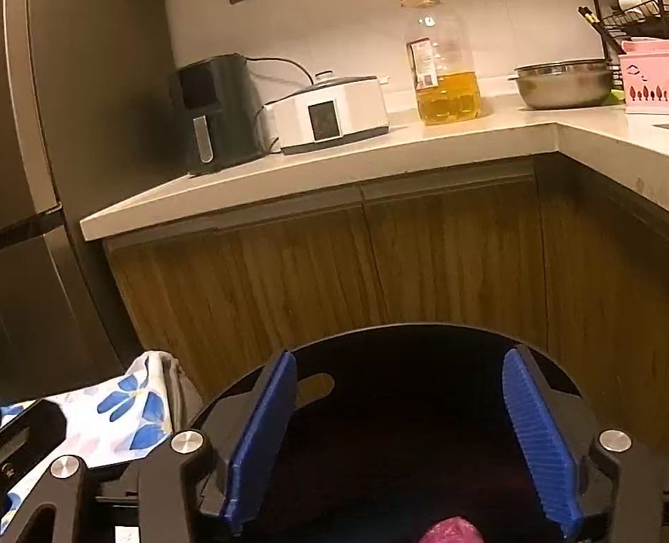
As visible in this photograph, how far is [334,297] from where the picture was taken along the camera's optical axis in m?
0.817

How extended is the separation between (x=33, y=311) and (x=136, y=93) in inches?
25.71

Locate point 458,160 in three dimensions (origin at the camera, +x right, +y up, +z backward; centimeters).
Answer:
(19.6, 17.8, -65.7)

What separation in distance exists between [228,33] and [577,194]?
1128 millimetres

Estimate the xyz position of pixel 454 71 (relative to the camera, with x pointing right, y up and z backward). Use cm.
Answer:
(27.3, 47.2, -91.5)

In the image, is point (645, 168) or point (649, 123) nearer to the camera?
point (645, 168)

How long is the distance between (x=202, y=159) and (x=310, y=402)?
88.6 cm

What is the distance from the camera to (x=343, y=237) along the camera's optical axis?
2.520 ft

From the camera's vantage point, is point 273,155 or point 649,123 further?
point 273,155

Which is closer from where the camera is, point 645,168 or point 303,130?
point 645,168

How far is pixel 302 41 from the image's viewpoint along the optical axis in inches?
45.53

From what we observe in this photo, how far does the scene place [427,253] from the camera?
2.445 ft

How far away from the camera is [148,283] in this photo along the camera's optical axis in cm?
91.2

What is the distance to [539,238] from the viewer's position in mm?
688

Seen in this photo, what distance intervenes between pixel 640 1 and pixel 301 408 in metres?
1.078

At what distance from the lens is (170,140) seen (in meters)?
1.235

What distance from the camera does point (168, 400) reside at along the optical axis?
0.418m

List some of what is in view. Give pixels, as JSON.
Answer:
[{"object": "fridge", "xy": [1, 109]}]
